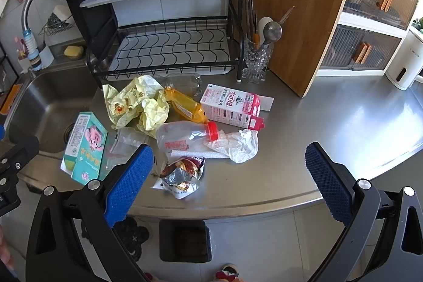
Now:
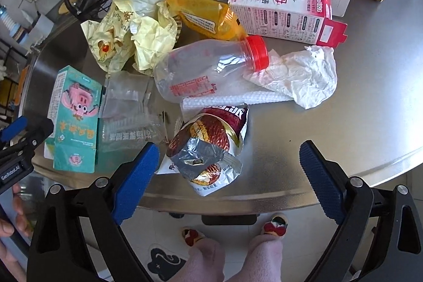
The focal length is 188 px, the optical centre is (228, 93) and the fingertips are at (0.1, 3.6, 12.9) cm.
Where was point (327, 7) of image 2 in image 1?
[255, 108]
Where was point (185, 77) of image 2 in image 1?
[172, 138]
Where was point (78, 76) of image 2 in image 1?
[95, 121]
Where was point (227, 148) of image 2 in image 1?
[193, 174]
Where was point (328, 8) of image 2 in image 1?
[256, 108]
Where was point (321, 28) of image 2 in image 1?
[250, 120]
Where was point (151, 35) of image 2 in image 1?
[154, 111]
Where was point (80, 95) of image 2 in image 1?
[95, 134]
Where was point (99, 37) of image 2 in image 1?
[117, 100]
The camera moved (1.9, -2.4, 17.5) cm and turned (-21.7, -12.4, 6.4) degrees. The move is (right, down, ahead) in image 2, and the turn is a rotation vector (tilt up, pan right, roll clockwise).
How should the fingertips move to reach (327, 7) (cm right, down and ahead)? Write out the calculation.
Same point in image 1: (255, 108)
Lens distortion: too large to triangulate
Depth by eye ≈ 17.6 cm
Right of the camera ≈ 11.3 cm
Down from the camera ≈ -9.8 cm
From the fingertips = (right, down, depth) - fingertips = (11.3, -9.8, 17.6) - (0.1, 3.6, 12.9) = (11.2, -13.4, 4.7) cm
Between the fingers? no
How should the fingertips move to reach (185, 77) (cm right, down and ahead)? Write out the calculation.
Same point in image 1: (172, 138)
Lens distortion: too large to triangulate
Depth by eye ≈ 18.2 cm
Right of the camera = (x - centre x) · depth / focal length = (185 - 228) · 18.2 / 188 = -4.2 cm
Down from the camera = (y - centre y) · depth / focal length = (77 - 93) · 18.2 / 188 = -1.5 cm
From the fingertips = (right, down, depth) - fingertips = (-4.2, -1.5, 18.2) - (0.1, 3.6, 12.9) = (-4.3, -5.1, 5.3) cm
Between the fingers? no
